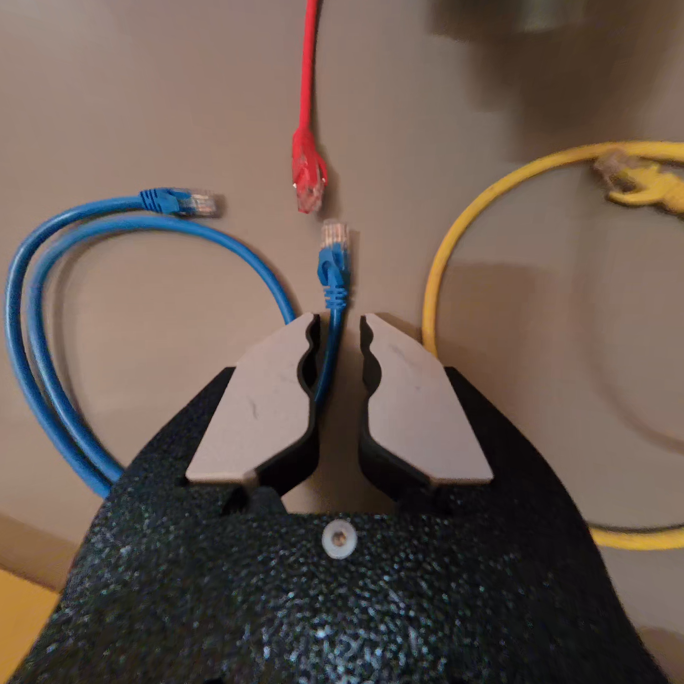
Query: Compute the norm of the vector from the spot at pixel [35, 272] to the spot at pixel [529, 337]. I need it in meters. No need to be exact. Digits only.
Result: 0.26
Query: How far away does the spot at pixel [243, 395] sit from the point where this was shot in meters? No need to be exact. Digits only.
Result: 0.08
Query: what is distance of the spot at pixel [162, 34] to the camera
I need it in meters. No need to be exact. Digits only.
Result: 0.16
